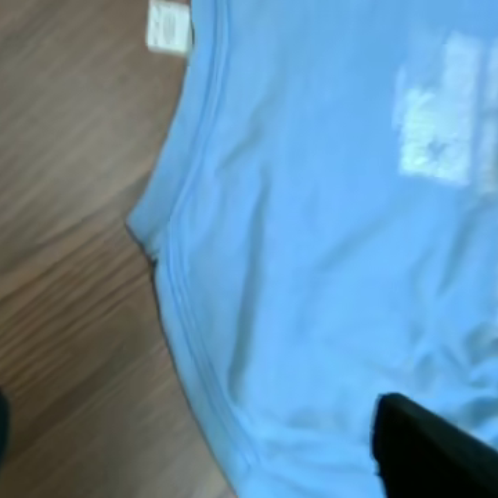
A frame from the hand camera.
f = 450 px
To place the blue cloth at 383,226 at the small white tag, the robot would have to move it horizontally to the left in the image.
Gripper direction (vertical, image) to get away from the small white tag: down.
The vertical direction in the picture that takes the blue cloth at 383,226 to the small white tag is up.
